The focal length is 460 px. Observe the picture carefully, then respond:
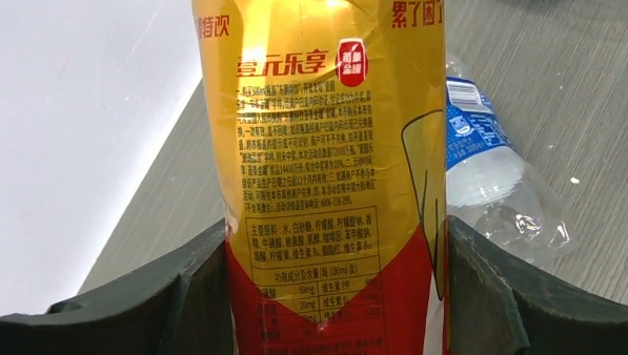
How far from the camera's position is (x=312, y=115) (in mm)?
92

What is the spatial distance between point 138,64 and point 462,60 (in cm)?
43.8

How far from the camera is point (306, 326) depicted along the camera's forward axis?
0.104 metres

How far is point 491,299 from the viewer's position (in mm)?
87

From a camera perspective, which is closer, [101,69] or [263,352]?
[263,352]

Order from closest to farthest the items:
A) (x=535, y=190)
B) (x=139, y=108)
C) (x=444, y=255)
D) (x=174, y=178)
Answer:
(x=444, y=255), (x=535, y=190), (x=174, y=178), (x=139, y=108)

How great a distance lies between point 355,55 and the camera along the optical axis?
0.089 metres

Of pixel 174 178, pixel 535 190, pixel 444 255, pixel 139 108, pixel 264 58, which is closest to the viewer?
pixel 264 58

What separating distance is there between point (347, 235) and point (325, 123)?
25 millimetres

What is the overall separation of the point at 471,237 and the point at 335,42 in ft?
0.202

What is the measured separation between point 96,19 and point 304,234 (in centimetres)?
57.9

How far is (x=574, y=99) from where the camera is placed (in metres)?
0.290

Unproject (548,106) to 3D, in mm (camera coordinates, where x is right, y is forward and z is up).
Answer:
(163, 301, 49)

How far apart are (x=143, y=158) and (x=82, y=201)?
0.310ft

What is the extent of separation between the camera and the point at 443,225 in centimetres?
11.1

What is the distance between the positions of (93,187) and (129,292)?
0.603 m

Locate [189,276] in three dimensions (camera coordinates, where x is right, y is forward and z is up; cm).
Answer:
(-2.5, 9.5, -2.0)

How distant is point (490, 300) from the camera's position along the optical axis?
88 mm

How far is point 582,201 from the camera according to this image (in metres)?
0.265

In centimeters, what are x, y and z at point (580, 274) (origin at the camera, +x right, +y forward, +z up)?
(15.5, 25.2, -5.7)

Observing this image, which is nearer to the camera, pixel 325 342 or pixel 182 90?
pixel 325 342

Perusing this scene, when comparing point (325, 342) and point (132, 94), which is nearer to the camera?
point (325, 342)

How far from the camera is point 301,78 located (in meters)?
0.090
